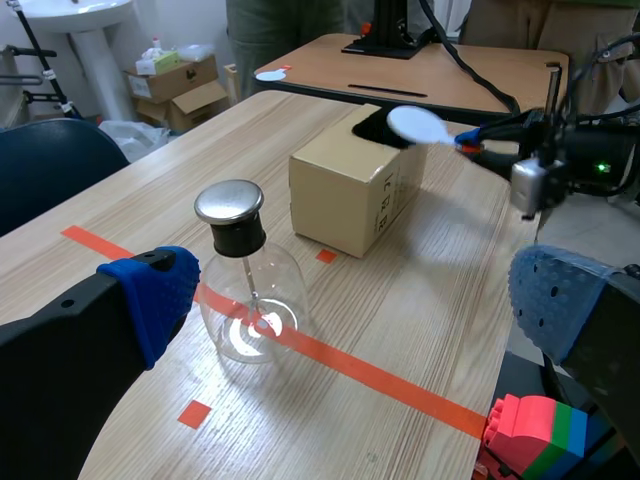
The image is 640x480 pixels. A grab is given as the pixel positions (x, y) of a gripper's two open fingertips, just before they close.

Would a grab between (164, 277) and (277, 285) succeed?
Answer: No

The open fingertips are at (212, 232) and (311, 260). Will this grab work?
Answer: No

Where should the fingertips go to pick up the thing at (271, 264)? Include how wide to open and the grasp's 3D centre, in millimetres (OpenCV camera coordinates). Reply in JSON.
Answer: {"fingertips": [[201, 261], [275, 207]], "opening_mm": 76, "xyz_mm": [-61, -11, 294]}

